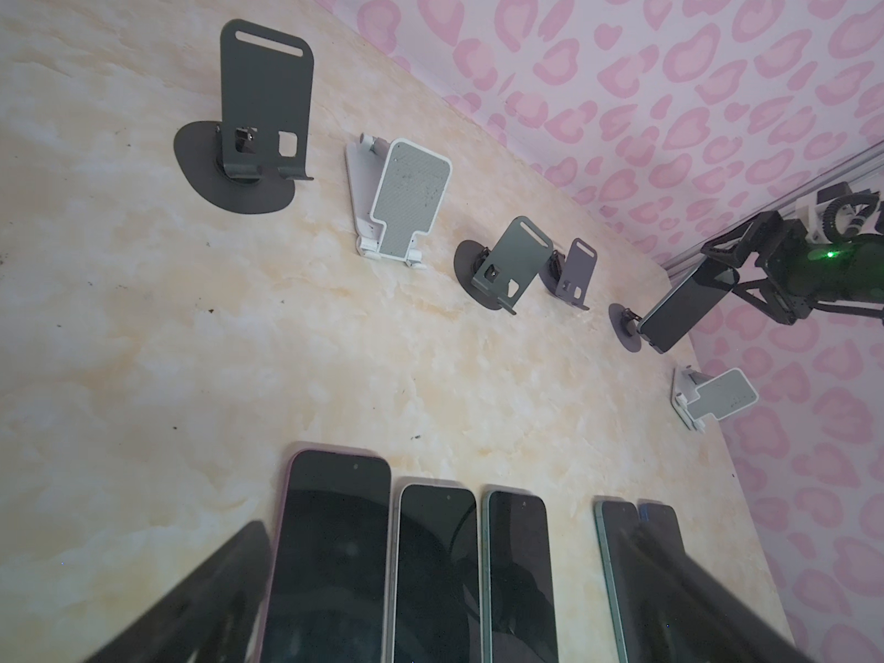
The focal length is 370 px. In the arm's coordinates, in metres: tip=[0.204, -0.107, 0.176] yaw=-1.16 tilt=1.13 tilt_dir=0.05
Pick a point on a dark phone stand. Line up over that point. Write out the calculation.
Dark phone stand: pixel (236, 167)
Spot straight below the gripper: (260, 562)
Offset right in the image ≈ -0.077 m
Offset up in the image ≈ 0.216 m
Image right, in the arm's axes = (cos(yaw), sin(yaw)) = (cos(-1.16), sin(-1.16)) = (0.399, -0.917)
Image up, in the arm's axes = (-sin(yaw), cos(yaw)) = (0.917, 0.399)
Move = offset right × image right + offset up × image up = -0.077 × (0.399, -0.917) + 0.216 × (0.917, 0.399) = (0.167, 0.157) m
Target = tip + move = (0.204, -0.107) + (0.167, 0.157) = (0.371, 0.050) m
Length of the move = √(0.167² + 0.157²) = 0.229 m
Lined up to begin with (within 0.02 m)? 0.229 ≥ 0.02, so no
